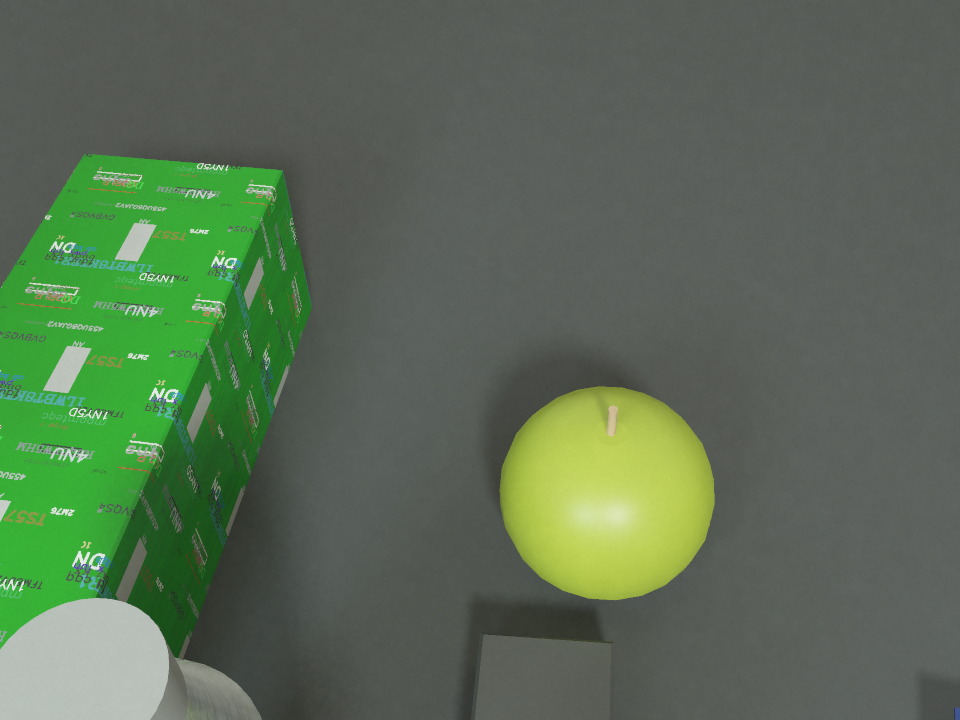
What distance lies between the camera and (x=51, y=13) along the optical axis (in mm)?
559

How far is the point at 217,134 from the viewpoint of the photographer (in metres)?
0.490

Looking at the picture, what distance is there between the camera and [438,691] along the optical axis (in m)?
0.317

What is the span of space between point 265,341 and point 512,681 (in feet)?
0.460

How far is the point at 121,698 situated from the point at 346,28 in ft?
1.385

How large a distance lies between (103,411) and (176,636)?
6.9 cm

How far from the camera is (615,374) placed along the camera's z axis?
392mm

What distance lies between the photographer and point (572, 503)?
0.297 metres

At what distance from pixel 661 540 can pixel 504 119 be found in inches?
9.75

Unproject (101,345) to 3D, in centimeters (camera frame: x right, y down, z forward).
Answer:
(-10.8, -0.4, 31.8)

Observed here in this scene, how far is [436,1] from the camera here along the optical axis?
21.82 inches

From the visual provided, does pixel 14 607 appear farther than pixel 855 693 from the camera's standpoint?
No

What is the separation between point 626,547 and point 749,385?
0.368 ft

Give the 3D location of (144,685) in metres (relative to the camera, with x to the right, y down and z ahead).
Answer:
(-0.054, 0.052, 0.179)

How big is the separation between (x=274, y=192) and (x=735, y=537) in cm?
18.3

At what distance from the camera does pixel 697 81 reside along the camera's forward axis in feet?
1.650

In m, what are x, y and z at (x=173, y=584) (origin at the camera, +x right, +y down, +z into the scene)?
(-0.086, 0.063, 0.312)

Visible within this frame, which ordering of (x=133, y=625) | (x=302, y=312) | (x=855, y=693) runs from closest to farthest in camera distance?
(x=133, y=625) < (x=855, y=693) < (x=302, y=312)

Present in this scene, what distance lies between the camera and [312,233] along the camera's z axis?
0.445 meters

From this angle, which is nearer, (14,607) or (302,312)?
(14,607)

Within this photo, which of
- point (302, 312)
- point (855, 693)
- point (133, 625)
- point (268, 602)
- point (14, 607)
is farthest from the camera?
point (302, 312)

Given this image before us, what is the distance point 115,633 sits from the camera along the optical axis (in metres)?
0.185

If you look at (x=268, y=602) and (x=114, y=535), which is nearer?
(x=114, y=535)
